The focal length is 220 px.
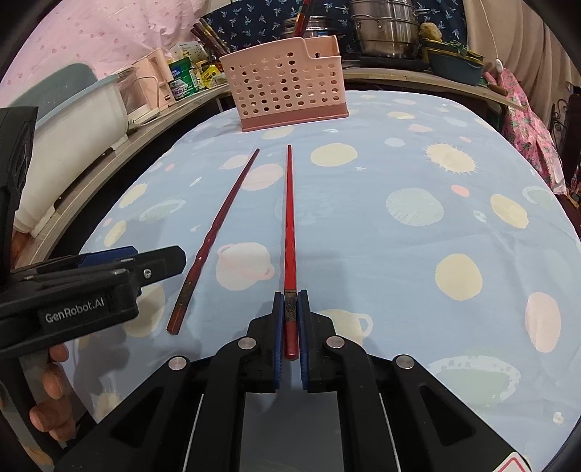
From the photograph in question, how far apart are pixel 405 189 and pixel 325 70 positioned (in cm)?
23.7

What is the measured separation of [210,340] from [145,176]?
0.365 meters

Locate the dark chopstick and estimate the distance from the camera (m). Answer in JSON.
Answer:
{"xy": [211, 235], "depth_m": 0.182}

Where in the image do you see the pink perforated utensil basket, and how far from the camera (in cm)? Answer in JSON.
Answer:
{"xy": [286, 90], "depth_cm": 29.3}

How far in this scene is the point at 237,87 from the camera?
294 mm

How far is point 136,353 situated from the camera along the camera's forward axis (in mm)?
123

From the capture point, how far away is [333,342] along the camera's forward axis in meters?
0.075

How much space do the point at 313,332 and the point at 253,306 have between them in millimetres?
62

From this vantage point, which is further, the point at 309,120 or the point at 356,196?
the point at 309,120

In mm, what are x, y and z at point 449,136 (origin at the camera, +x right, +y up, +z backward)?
(219, 150, -230)

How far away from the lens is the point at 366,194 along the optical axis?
18.1 cm

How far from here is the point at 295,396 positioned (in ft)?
0.311

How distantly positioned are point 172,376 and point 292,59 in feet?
1.224

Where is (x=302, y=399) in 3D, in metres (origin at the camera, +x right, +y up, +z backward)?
(0.005, -0.078, -0.093)

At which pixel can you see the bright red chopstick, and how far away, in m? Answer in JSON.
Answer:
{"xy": [289, 217], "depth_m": 0.176}

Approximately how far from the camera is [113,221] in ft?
0.869

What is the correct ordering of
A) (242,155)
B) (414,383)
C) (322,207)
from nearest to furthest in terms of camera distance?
(414,383)
(322,207)
(242,155)

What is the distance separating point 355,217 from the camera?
16.7cm

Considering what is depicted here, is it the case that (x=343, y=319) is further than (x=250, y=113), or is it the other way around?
(x=250, y=113)

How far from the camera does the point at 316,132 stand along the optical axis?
0.284m
